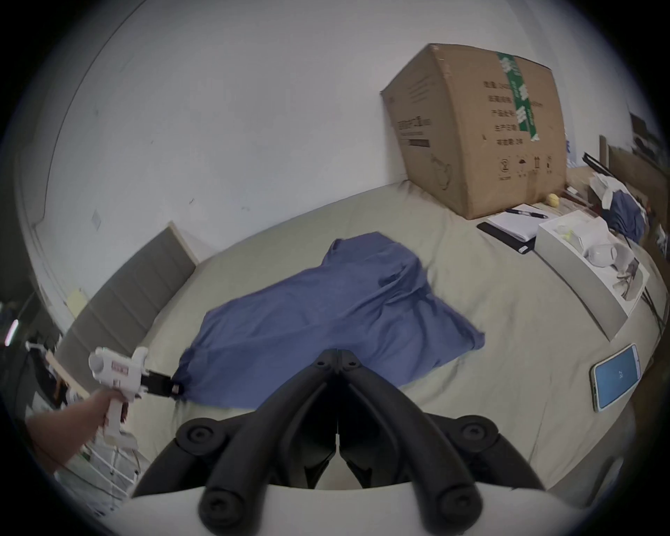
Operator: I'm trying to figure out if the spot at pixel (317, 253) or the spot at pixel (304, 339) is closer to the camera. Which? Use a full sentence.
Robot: Of the two, the spot at pixel (317, 253) and the spot at pixel (304, 339), the one nearest the camera is the spot at pixel (304, 339).
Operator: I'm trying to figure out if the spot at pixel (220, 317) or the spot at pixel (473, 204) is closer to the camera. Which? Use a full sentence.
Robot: Of the two, the spot at pixel (220, 317) and the spot at pixel (473, 204), the one nearest the camera is the spot at pixel (473, 204).
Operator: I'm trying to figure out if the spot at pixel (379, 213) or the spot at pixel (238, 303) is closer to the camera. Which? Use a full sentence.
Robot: Of the two, the spot at pixel (379, 213) and the spot at pixel (238, 303), the one nearest the camera is the spot at pixel (238, 303).
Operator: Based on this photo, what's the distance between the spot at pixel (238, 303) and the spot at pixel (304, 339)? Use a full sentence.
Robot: In the real scene, the spot at pixel (238, 303) and the spot at pixel (304, 339) are separated by 30.5cm, point to point.
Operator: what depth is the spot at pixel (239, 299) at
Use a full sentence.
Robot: The camera sees the spot at pixel (239, 299) at a depth of 57.1cm.
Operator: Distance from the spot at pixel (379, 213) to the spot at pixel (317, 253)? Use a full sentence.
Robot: The segment joining the spot at pixel (317, 253) and the spot at pixel (379, 213) has a length of 28.0cm.
